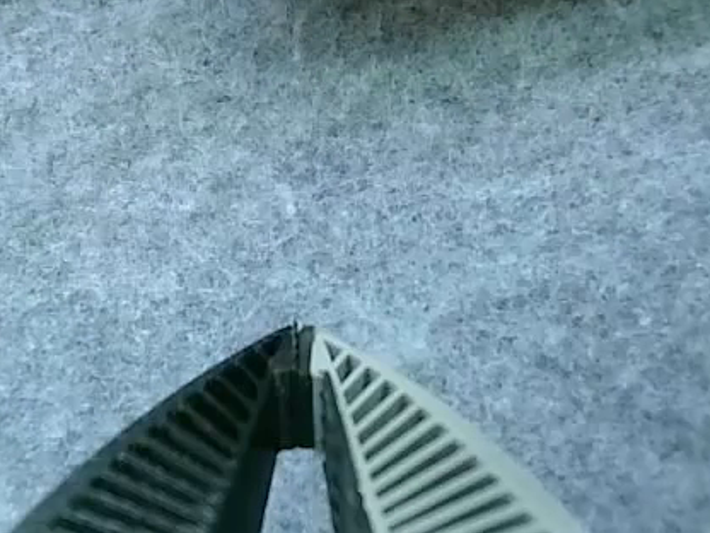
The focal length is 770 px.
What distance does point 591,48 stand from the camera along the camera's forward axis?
142 mm

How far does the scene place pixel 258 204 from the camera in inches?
5.80

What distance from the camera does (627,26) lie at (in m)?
0.142

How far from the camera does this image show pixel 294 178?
0.147m

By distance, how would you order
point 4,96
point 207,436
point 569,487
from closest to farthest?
point 207,436 < point 569,487 < point 4,96

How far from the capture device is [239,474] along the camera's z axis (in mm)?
98

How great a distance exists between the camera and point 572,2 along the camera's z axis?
14.3cm

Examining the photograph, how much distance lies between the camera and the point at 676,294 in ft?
0.447

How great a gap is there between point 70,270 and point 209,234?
0.029 m

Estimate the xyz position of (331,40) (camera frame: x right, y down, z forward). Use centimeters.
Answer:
(-0.5, -4.4, 14.9)

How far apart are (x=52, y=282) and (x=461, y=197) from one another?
81 millimetres

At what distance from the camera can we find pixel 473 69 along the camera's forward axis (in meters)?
0.145

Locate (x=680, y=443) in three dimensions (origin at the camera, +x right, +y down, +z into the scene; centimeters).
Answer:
(5.5, 3.0, 13.4)

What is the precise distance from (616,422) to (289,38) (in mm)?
94

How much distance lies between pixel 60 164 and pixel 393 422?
0.092 metres

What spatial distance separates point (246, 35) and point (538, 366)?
85mm

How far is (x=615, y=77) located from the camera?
141 millimetres

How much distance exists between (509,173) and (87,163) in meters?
0.083

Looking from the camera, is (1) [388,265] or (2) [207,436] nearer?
(2) [207,436]

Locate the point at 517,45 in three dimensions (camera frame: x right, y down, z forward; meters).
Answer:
(0.031, -0.042, 0.144)

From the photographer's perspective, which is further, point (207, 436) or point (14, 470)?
point (14, 470)

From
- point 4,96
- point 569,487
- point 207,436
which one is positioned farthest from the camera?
point 4,96
